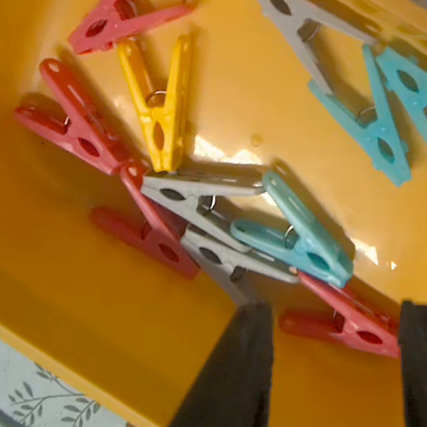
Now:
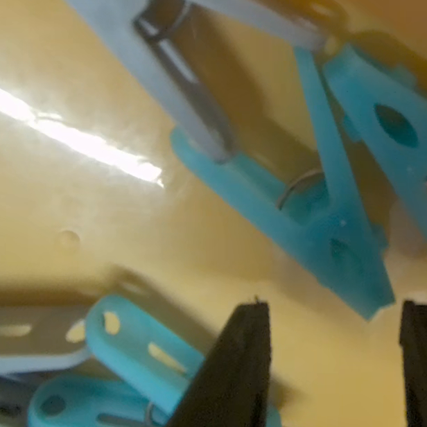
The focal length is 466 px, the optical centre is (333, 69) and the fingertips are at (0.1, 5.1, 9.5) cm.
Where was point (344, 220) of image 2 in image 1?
[383, 127]
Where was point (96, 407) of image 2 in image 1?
[261, 232]
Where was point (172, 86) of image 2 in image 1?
[311, 61]
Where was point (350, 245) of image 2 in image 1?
[387, 142]
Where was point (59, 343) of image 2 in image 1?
[250, 185]
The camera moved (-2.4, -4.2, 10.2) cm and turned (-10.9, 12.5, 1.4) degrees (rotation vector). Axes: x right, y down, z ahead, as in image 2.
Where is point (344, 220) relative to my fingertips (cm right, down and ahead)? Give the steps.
In image 1: (383, 127)
Lens distortion: small
Without the rotation = (383, 127) rotated by (10.9, -12.5, -1.4) degrees = (281, 38)
Disparity in y = 38 - 220 = -182 px
Pixels from centre = 38 - 69 = -31 px
Depth = (focal length * move down - pixels from centre * move ahead) / disparity = (466 * (-4.2) - (-31) * 10.2) / (-182) = (-1957.2 - (-316.2)) / (-182) = -1641 / (-182) = 9.0 cm
Right of the camera: about 0.2 cm
Down from the camera: about 2.7 cm
Offset = (right, down, depth) - fingertips = (0.2, 2.7, 9.0) - (0.1, 5.1, 9.5) = (0.1, -2.4, -0.5) cm
Between the fingers? no
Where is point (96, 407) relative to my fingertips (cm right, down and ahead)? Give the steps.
In image 1: (261, 232)
Lens distortion: small
Without the rotation = (261, 232) rotated by (10.9, -12.5, -1.4) degrees = (161, 147)
Disparity in y = 147 - 407 = -260 px
Pixels from centre = 147 - 69 = 78 px
Depth = (focal length * move down - pixels from centre * move ahead) / disparity = (466 * (-4.2) - 78 * 10.2) / (-260) = (-1957.2 - 795.6) / (-260) = -2752.8 / (-260) = 10.6 cm
Right of the camera: about -5.4 cm
Down from the camera: about 7.2 cm
Offset = (right, down, depth) - fingertips = (-5.4, 7.2, 10.6) - (0.1, 5.1, 9.5) = (-5.5, 2.1, 1.1) cm
Between the fingers? no
